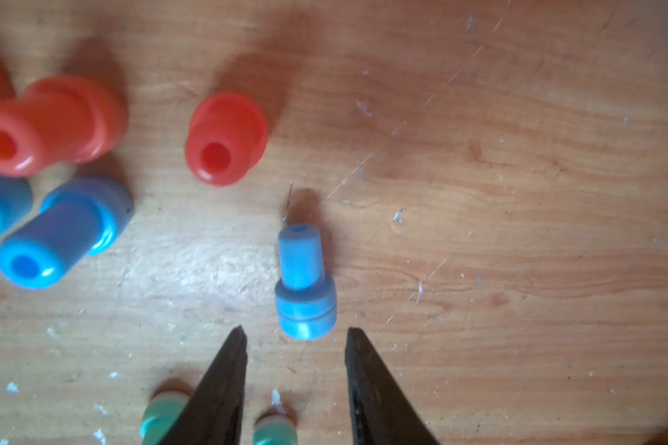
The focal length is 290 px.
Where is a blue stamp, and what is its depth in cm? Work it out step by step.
Position in the image: (303, 283)
Edges: (303, 224), (307, 340)
Apparent span = sqrt((307 - 303)^2 + (340 - 224)^2) = 116 px
Real span ≈ 4.5 cm
Depth = focal length * real span / apparent span = 290 * 4.5 / 116 = 11.2 cm
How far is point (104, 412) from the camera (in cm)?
15.6
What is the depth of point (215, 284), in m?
0.13
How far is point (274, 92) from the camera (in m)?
0.11
